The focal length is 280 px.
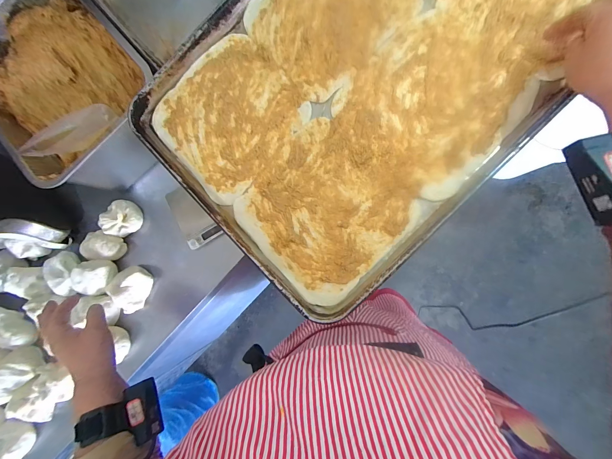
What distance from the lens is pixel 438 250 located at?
122.2cm

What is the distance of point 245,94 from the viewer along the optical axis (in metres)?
0.388

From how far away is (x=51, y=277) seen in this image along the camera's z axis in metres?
0.536

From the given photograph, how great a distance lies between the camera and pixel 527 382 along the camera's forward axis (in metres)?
1.089

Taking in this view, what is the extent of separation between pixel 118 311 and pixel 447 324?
120.6cm

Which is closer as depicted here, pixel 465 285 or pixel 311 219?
pixel 311 219

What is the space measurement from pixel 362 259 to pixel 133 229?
18.45 inches

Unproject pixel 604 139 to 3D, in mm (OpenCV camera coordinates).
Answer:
(248, -75, 233)

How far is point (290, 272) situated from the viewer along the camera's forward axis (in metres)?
0.357

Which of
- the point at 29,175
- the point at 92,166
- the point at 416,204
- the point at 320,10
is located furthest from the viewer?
the point at 92,166

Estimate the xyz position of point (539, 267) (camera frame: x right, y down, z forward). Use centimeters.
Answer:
(95.5, 15.5, 114.3)

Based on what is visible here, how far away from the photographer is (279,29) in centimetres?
38.6

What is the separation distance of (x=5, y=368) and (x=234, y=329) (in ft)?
2.682

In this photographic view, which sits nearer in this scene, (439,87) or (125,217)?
(439,87)

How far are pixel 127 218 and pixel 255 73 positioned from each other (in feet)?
1.233

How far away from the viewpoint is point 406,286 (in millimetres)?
1265

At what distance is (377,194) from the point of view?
1.155 feet

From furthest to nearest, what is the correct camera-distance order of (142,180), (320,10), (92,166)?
1. (142,180)
2. (92,166)
3. (320,10)

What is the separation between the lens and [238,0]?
386 millimetres

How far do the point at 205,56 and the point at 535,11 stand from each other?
43.1 cm

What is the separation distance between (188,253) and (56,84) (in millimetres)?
388

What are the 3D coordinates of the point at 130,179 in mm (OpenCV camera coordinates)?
(-385, -109, 614)

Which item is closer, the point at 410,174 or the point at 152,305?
the point at 410,174
